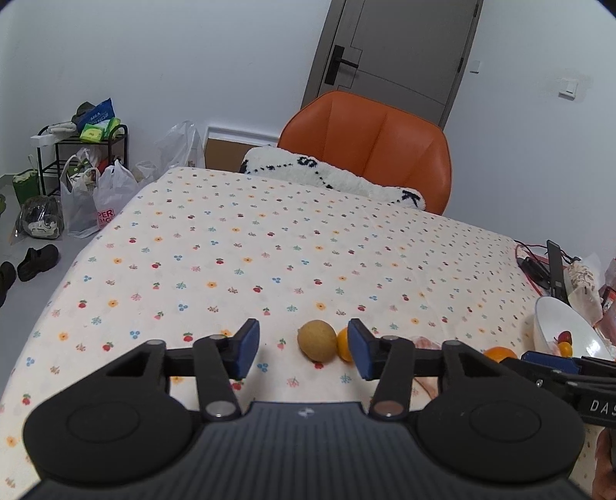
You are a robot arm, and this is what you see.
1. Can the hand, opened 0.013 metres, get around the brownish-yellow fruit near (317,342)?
No
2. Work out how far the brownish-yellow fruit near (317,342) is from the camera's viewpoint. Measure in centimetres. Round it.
Approximately 18 centimetres
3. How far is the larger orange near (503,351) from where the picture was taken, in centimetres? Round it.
Approximately 18 centimetres
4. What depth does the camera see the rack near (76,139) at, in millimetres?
Approximately 1117 millimetres
